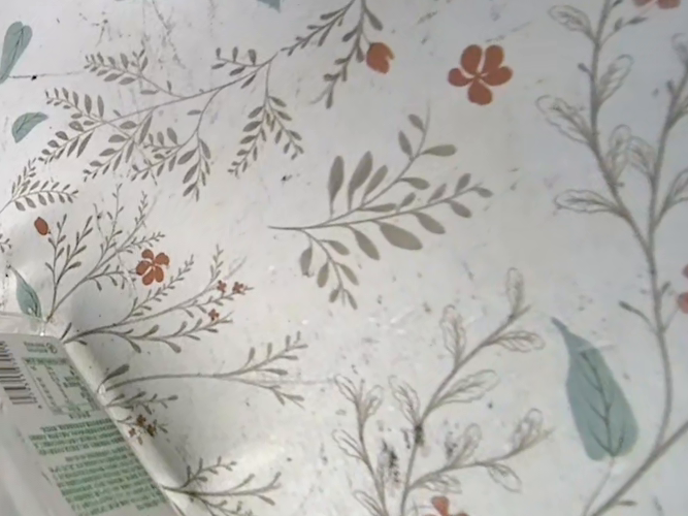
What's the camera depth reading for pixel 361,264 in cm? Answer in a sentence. It's about 24.3 cm away.
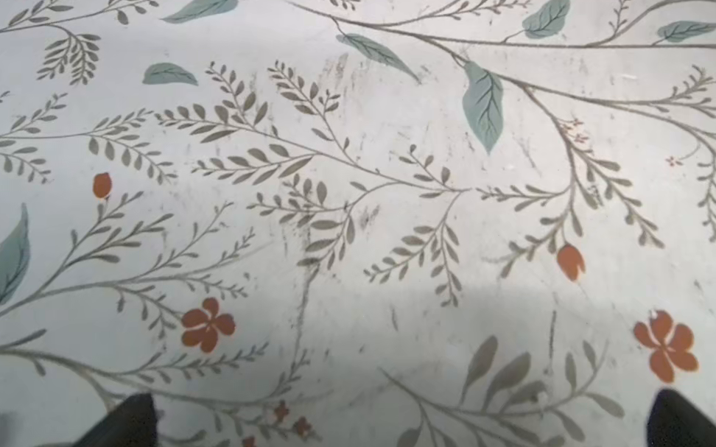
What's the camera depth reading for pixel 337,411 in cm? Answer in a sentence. It's about 13.9 cm away.
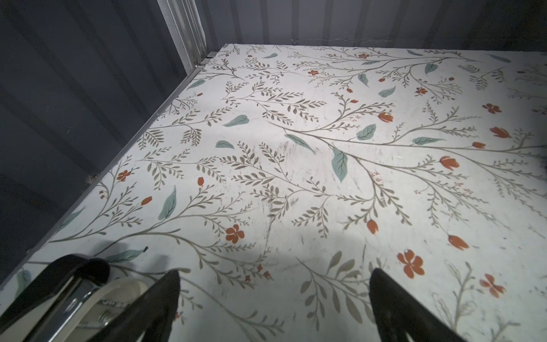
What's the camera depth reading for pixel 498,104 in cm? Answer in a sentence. It's about 21.8 cm away.
